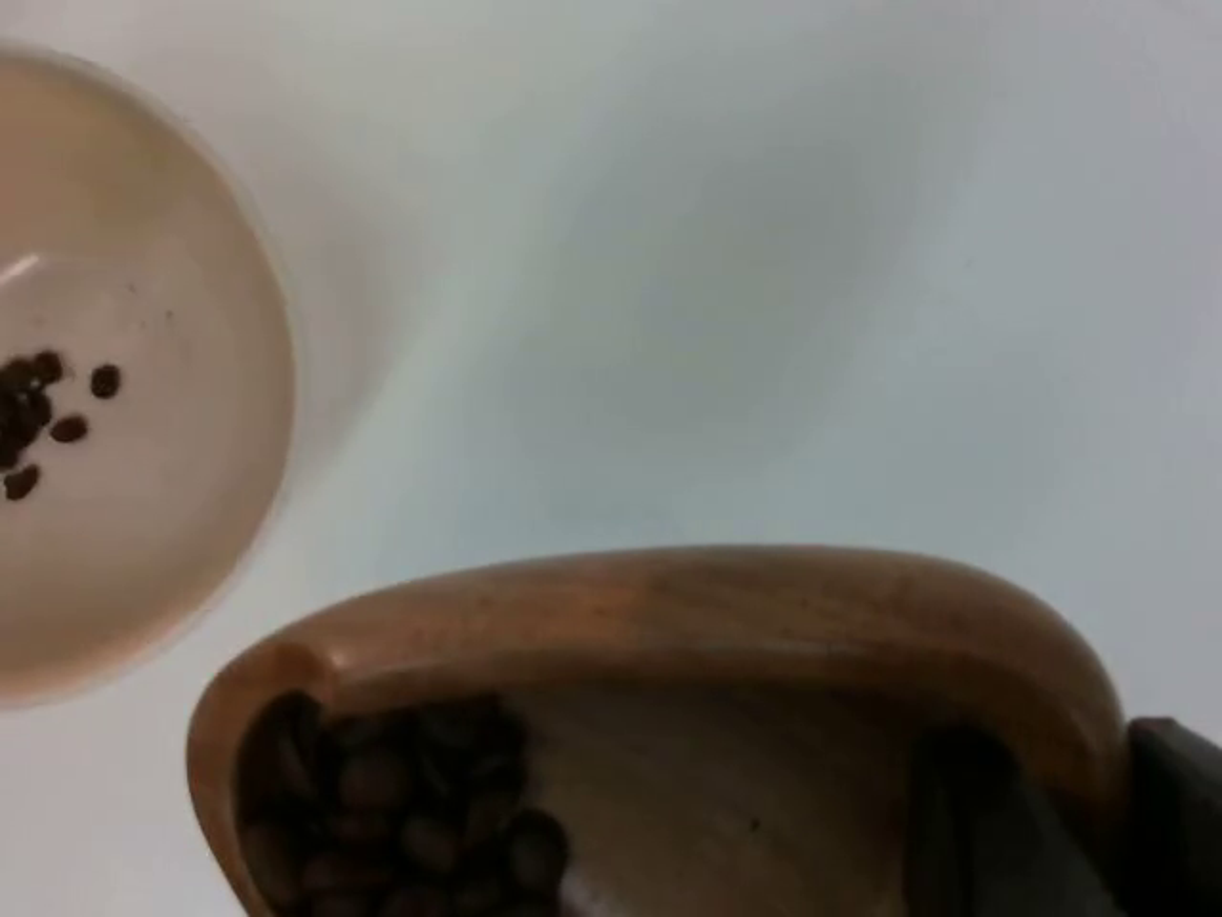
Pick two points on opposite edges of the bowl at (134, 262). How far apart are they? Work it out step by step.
Real size ~ 15.7 cm
Opposite edges: (147, 104), (147, 646)
Size in pixels = 646 - 104 = 542 px
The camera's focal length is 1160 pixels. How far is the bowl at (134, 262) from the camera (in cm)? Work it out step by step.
Depth = focal length * real size / size in pixels = 1160 * 15.7 / 542 = 33.6 cm
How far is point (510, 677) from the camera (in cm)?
11.2
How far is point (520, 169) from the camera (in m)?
0.37
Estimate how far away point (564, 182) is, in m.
0.37
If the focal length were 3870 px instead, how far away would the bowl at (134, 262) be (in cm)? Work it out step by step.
Depth = focal length * real size / size in pixels = 3870 * 15.7 / 542 = 112.1 cm
